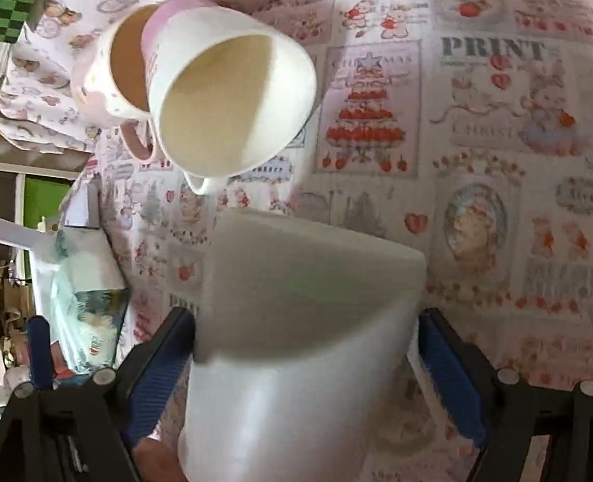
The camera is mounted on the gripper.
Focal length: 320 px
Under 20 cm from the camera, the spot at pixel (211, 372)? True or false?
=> true
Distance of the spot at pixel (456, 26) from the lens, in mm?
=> The spot at pixel (456, 26) sits about 115 mm away.
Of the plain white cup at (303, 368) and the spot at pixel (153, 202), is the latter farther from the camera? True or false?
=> true
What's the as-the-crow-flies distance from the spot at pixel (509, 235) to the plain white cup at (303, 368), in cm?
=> Just about 9.7 cm.
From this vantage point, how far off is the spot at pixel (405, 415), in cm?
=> Close to 13.3 cm.
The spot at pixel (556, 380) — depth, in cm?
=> About 9.5 cm.
